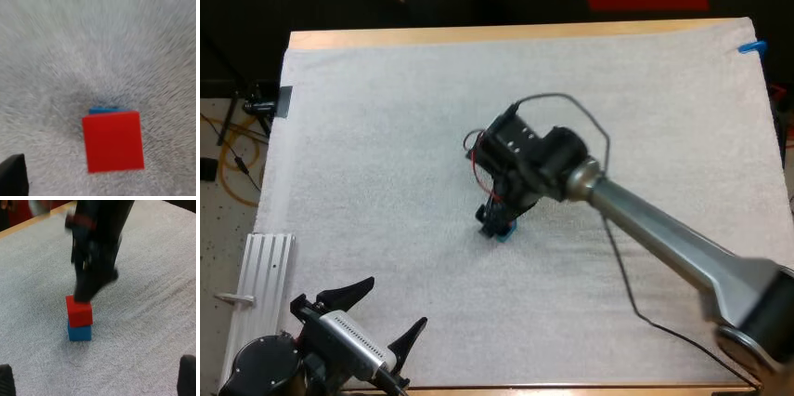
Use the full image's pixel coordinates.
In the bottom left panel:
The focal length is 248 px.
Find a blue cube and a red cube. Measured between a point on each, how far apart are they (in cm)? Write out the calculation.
Blue cube: pixel (80, 332), depth: about 41.9 cm
Red cube: pixel (79, 311), depth: about 38.3 cm
Difference in the image plane: about 3.7 cm
Depth difference = 41.9 - 38.3 = 3.6 cm
Straight-line distance = sqrt(difference in the image plane^2 + depth difference^2) = sqrt(3.7^2 + 3.6^2) = 5.2 cm
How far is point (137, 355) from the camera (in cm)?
40.9
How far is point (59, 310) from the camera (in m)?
0.49
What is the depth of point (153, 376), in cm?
38.2
